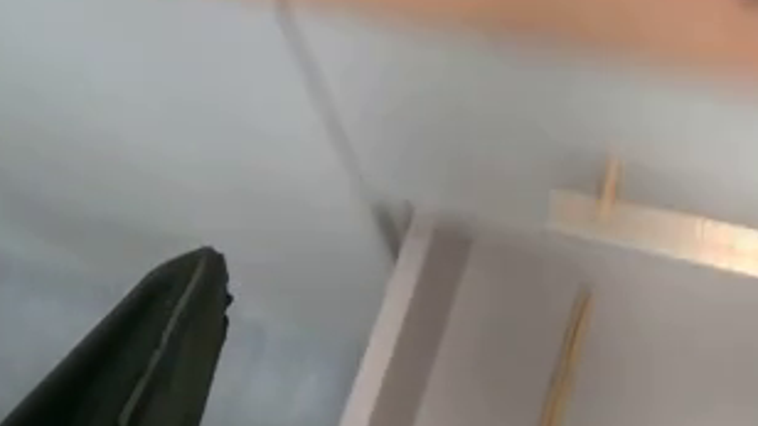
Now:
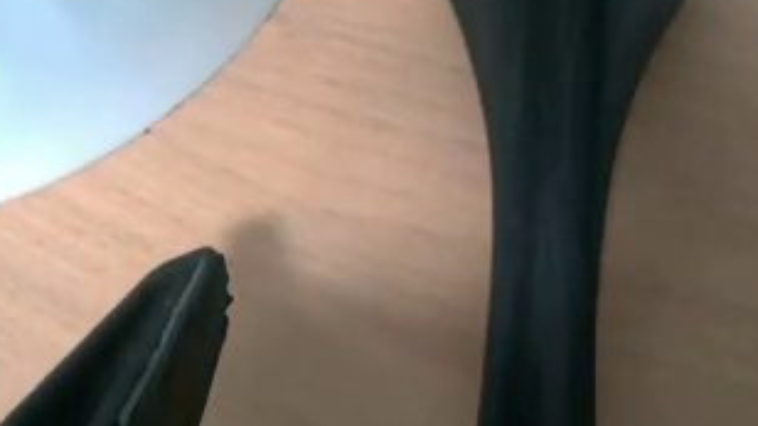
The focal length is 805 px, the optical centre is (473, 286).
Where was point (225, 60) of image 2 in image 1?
out of view
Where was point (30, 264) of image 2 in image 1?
out of view
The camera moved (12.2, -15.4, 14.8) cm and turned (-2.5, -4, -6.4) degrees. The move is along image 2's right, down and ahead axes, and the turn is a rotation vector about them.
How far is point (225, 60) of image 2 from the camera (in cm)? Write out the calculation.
Match in image 1: out of view, so can't triangulate
Depth by eye ≈ 15.7 cm
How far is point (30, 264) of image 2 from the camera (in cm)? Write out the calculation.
Match in image 1: out of view, so can't triangulate
Depth by eye ≈ 14.7 cm
